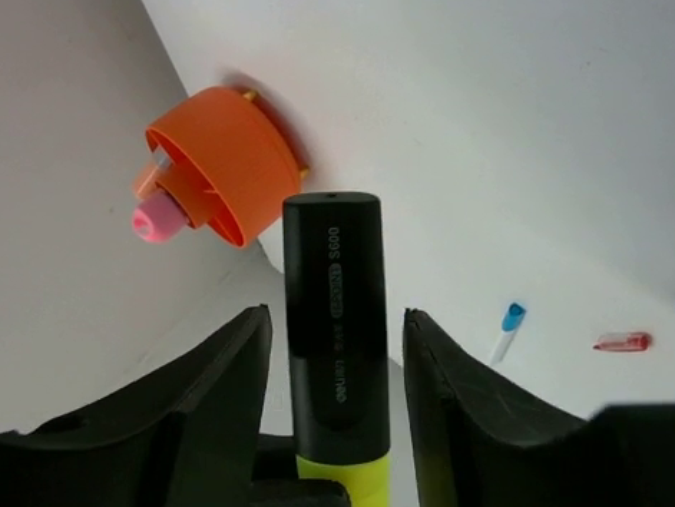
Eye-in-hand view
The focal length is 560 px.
the spot at [214, 483] depth estimate ... 3.6 in
the spot at [401, 501] depth estimate ... 29.9 in
the spot at [606, 350] depth estimate ... 15.3 in
the spot at [287, 66] depth estimate ... 18.1 in
the spot at [242, 434] depth estimate ... 4.4 in
